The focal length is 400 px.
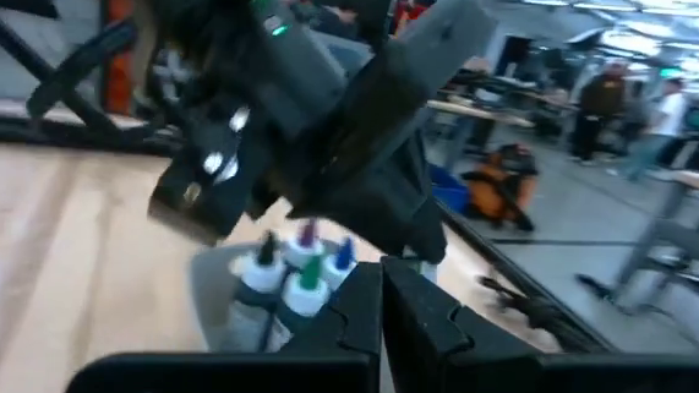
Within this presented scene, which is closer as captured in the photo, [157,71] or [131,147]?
[157,71]

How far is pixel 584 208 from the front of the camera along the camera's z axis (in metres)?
3.896

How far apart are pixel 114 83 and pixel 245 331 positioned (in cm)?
232.0

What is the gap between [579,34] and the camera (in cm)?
481.6

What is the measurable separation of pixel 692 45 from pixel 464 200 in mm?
3587

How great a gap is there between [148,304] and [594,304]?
2.542 meters

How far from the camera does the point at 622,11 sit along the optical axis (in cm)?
458.3

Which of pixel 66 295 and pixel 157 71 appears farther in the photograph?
pixel 66 295

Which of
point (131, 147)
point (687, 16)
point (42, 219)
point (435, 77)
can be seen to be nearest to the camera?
point (435, 77)

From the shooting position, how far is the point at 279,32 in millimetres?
172

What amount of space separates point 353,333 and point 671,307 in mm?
3118

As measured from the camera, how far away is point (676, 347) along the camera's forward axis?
6.823 ft

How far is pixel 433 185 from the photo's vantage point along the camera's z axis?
285.4cm

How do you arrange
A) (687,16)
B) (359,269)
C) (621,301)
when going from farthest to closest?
(687,16) > (621,301) > (359,269)

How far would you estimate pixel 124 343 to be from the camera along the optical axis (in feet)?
0.979

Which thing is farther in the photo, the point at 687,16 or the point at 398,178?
the point at 687,16

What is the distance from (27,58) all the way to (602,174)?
18.135 feet

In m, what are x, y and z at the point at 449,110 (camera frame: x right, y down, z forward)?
(0.674, -0.576, 2.693)

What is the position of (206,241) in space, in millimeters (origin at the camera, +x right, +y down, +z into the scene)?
(-58, 18, 157)

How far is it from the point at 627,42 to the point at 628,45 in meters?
0.045

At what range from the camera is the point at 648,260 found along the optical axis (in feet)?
7.664

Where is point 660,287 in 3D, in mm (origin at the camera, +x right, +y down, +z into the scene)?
(2028, 592, 2602)

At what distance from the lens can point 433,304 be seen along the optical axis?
0.074m
